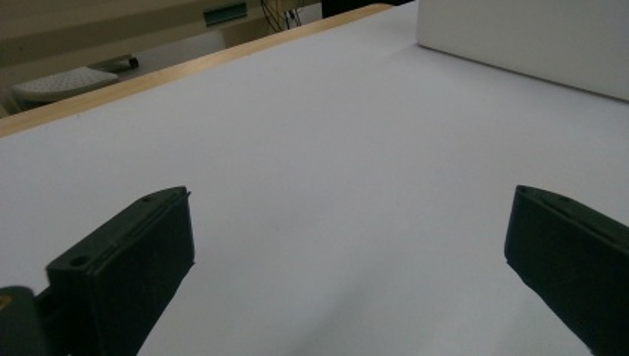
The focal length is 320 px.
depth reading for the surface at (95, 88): 155 cm
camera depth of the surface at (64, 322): 6 cm
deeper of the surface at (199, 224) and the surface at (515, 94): The surface at (515, 94)
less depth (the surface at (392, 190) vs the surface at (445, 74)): The surface at (392, 190)
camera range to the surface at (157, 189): 24 cm
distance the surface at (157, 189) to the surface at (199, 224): 5 cm
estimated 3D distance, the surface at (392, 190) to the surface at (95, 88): 179 cm
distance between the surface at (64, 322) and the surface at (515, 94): 39 cm
